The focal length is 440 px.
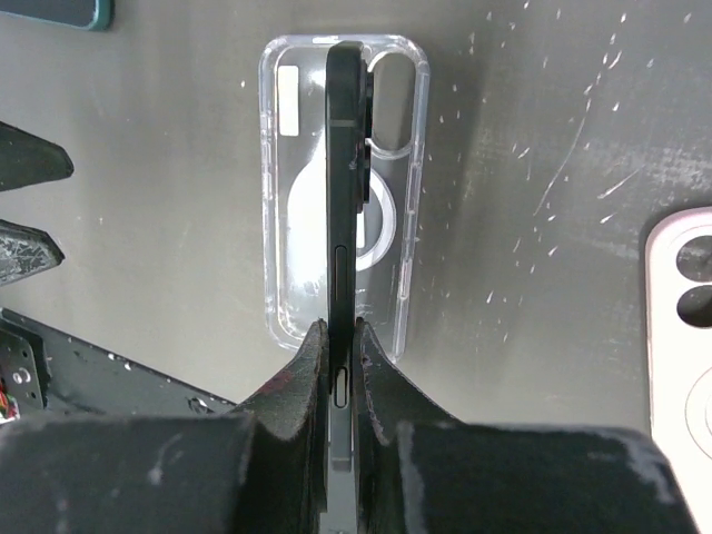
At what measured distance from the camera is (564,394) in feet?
0.630

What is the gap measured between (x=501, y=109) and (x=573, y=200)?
0.045 metres

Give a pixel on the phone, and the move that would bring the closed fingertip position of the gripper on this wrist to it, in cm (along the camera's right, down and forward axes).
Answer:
[345, 167], offset (0.1, -4.5, -4.6)

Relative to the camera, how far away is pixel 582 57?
0.152 m

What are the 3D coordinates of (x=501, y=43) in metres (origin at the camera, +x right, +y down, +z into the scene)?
(0.054, -0.084, 0.160)

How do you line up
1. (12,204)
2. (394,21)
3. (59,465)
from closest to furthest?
(59,465) → (394,21) → (12,204)

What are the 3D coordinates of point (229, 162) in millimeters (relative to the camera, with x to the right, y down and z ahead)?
(-65, -56, 224)

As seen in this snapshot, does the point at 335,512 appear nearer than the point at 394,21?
No

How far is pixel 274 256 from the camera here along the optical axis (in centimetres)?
23.1

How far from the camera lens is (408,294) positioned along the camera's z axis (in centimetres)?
20.7

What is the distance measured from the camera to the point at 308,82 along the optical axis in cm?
19.4

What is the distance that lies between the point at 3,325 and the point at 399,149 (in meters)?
0.366

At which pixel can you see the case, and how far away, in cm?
[295,223], 21.9 cm

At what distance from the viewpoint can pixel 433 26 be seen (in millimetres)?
168

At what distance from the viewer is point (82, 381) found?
34.1 centimetres

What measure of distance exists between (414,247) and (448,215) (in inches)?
0.86

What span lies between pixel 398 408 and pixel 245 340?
197 millimetres

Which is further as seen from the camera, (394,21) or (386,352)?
(386,352)

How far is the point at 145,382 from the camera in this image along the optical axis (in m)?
0.310
